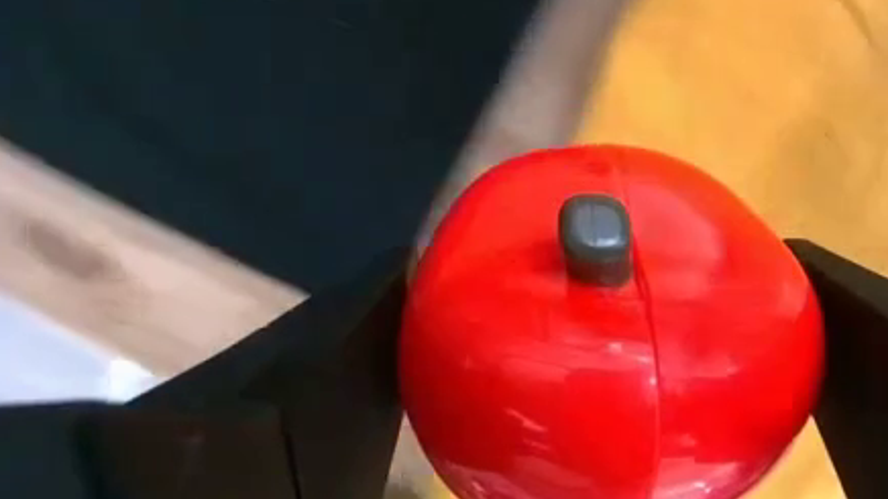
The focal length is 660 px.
The gap from the gripper tips to the large red toy fruit at pixel x=612, y=328 is around 33 mm.
